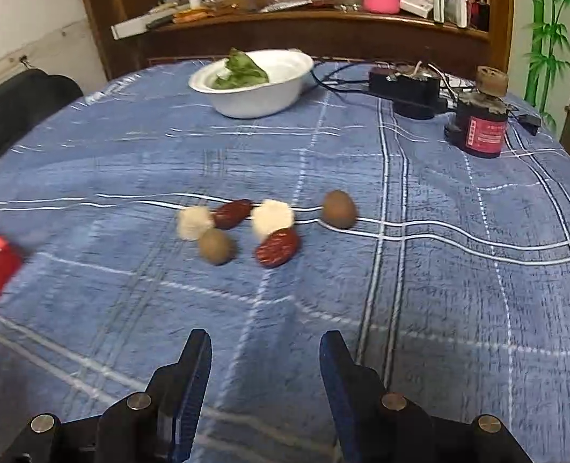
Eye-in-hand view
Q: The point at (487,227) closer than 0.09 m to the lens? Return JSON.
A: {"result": false}
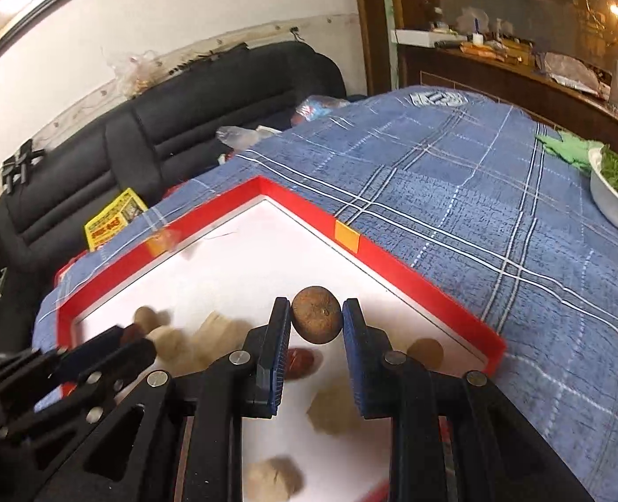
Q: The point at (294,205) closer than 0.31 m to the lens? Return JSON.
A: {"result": true}
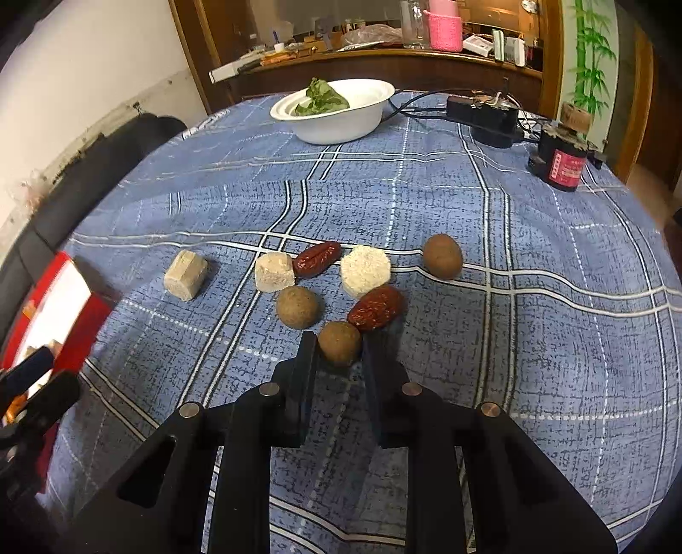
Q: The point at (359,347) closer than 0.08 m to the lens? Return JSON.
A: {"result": false}
